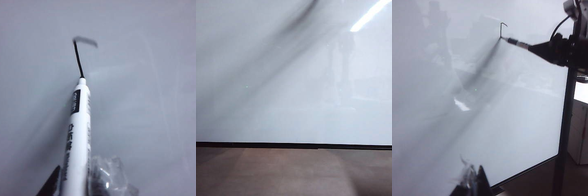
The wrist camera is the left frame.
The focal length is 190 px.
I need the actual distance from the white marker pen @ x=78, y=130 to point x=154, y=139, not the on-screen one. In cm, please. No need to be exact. 9 cm
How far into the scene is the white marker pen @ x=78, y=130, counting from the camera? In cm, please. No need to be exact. The white marker pen @ x=78, y=130 sits about 12 cm away.
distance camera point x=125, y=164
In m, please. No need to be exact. The depth is 0.20 m.
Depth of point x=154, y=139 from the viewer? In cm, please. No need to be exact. That's 18 cm.
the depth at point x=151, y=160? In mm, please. 192 mm from the camera.
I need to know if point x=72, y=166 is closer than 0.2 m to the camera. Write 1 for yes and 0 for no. 1
